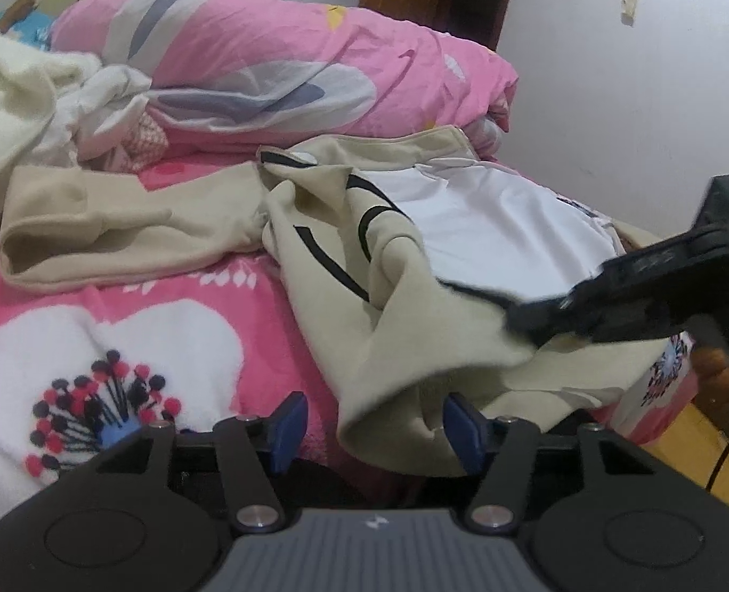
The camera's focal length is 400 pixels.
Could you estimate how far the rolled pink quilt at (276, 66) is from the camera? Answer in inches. The rolled pink quilt at (276, 66) sits about 20.1 inches away.
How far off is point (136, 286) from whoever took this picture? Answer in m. Estimated at 0.251 metres.
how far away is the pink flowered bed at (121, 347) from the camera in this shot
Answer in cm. Roughly 19.9 centimetres.
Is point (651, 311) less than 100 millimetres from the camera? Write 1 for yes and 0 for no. 0
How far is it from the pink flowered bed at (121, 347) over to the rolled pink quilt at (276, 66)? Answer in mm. My estimate is 481 millimetres.
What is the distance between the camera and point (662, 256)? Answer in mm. 163 millimetres from the camera.
